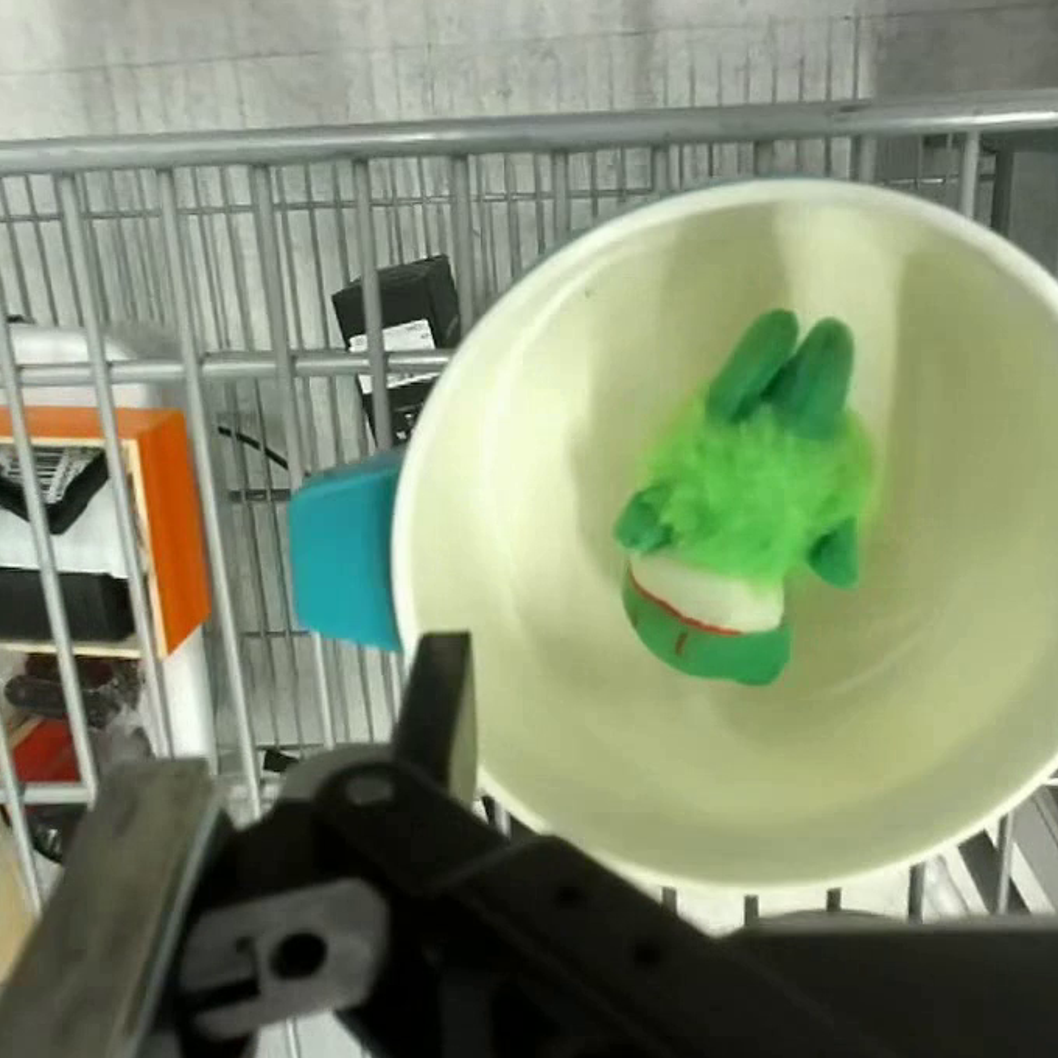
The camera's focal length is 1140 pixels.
The real width of the toy is roughly 44 mm.
The overall length of the toy works out to 64 mm.
The z-distance from the camera to the pot is 219 mm.
The estimated depth of the toy from the camera is 214 mm.
